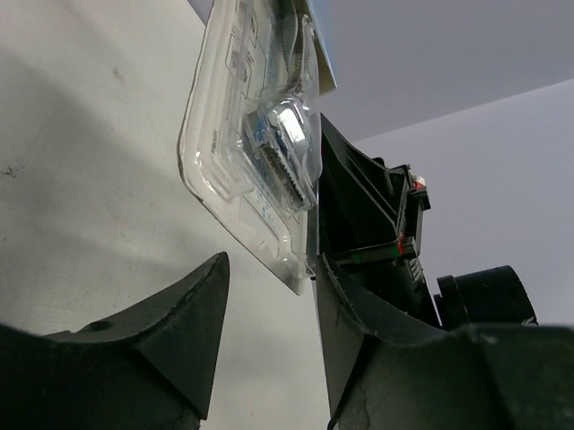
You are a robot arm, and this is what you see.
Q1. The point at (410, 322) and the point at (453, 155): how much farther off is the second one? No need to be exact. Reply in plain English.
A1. Close to 80 cm.

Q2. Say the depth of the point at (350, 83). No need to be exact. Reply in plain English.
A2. That's 77 cm.

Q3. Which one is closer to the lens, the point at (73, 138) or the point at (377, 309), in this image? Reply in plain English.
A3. I'd say the point at (377, 309).

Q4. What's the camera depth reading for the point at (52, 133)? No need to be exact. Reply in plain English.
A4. I'd say 27 cm.

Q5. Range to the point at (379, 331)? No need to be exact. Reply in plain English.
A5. 7 cm, roughly.

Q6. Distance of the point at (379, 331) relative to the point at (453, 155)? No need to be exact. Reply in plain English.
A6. 92 cm

